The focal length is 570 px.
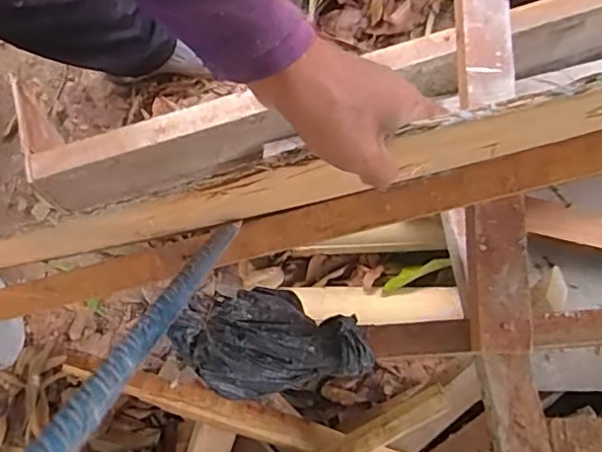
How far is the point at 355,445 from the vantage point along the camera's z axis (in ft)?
2.495

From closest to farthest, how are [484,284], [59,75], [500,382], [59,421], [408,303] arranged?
[59,421] → [484,284] → [500,382] → [408,303] → [59,75]

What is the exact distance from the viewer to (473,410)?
0.911 meters

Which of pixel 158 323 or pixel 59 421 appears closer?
pixel 59 421

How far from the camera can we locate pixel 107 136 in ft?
2.693

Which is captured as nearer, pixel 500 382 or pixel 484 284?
pixel 484 284

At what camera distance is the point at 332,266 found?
934 millimetres

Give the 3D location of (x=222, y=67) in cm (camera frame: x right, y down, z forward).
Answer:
(-4.5, -9.1, 32.6)

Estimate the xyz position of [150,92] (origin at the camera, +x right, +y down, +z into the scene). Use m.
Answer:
(-0.262, -0.232, 0.996)

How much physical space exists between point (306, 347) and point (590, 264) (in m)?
0.481

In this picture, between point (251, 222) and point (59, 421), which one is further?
point (251, 222)

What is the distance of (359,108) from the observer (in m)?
0.330

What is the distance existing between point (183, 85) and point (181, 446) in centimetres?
60.2

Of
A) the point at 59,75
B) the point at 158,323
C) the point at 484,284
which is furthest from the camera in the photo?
the point at 59,75

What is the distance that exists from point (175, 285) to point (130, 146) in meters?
0.410

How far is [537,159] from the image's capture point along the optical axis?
0.547m

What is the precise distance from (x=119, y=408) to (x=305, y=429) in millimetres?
330

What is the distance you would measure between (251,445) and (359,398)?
18.6cm

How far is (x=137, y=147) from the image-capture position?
0.815 metres

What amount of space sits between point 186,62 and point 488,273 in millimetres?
636

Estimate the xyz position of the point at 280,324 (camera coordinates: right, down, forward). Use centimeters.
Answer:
(-2.3, 11.0, 63.4)

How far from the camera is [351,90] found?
0.326 metres

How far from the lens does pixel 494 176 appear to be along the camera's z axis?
1.831ft
